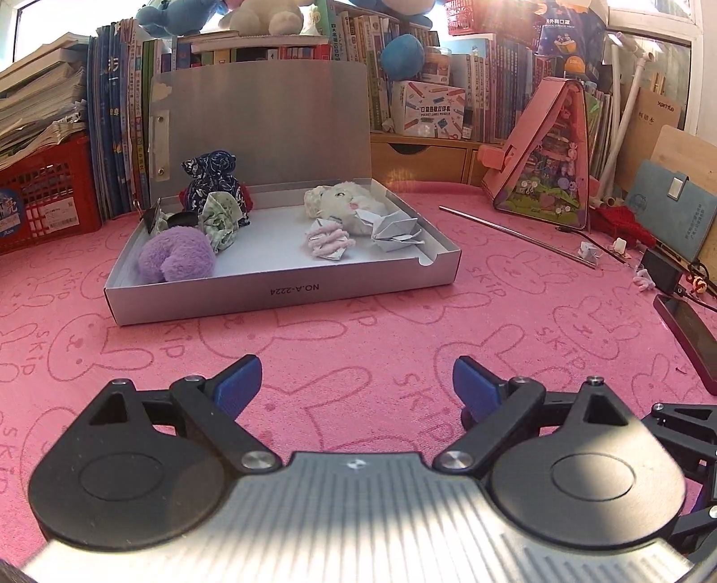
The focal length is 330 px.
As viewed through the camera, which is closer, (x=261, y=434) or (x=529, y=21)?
(x=261, y=434)

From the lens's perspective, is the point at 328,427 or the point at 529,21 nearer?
the point at 328,427

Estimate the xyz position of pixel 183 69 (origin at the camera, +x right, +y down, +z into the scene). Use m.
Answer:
(-0.243, -0.296, 0.350)

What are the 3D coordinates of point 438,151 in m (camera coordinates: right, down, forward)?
(0.139, -0.226, 0.539)

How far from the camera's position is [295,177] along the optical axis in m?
0.443

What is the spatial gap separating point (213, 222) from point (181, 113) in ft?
0.636

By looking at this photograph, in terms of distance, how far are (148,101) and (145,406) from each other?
1.530ft

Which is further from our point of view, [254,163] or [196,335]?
[254,163]

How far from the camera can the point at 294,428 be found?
0.169 m

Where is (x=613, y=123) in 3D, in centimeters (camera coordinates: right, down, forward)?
(61.6, -38.3, 56.6)

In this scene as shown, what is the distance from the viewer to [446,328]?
25.2 cm

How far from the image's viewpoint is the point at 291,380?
19.7cm

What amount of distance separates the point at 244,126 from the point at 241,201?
0.422 feet

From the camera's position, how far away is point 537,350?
234 mm

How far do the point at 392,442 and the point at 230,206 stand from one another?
28.9 cm

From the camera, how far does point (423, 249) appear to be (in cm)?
34.1

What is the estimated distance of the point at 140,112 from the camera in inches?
13.82

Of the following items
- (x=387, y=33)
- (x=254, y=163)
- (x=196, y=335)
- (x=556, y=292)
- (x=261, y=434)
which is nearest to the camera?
(x=261, y=434)

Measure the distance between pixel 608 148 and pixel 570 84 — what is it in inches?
14.76

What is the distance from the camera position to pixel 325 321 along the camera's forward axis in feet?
0.810

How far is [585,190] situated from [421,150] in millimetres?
292

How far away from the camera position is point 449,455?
0.201 ft

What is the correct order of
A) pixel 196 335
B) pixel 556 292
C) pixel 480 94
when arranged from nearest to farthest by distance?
pixel 196 335
pixel 556 292
pixel 480 94
